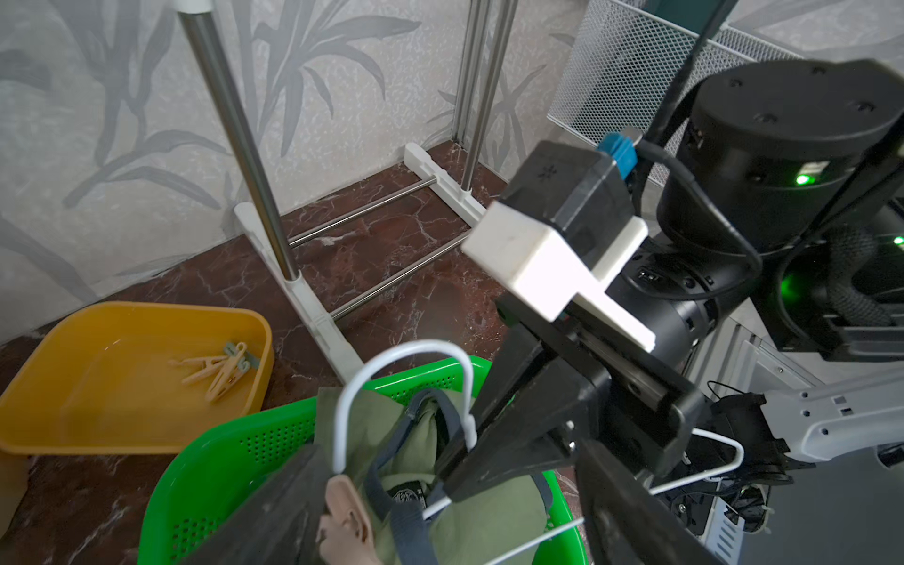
Operator: Robot, how far are your fingertips from the green basket @ [230, 460]? Answer in cm. Round it.
Robot: The green basket @ [230, 460] sits 36 cm from the gripper's fingertips.
